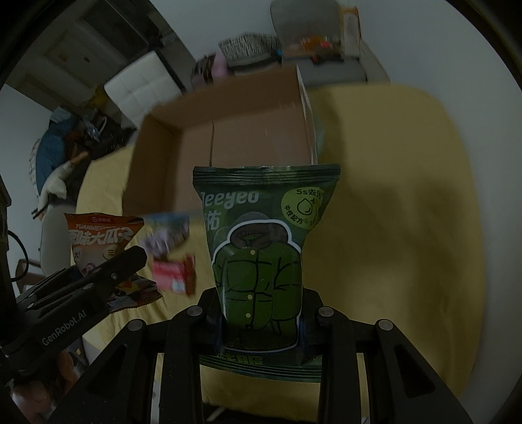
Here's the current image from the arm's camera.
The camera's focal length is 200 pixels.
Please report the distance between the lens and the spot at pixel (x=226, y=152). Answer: 14.3 inches
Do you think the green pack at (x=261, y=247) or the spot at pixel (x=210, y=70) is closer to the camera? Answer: the green pack at (x=261, y=247)
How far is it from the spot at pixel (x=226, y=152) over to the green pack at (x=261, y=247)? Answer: 12.7 inches
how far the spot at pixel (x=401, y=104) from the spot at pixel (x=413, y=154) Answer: 4.4 inches
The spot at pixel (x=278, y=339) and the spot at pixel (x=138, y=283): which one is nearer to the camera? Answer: the spot at pixel (x=278, y=339)
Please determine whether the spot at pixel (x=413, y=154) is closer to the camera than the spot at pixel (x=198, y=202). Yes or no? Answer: yes
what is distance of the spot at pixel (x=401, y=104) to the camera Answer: 10.3 inches
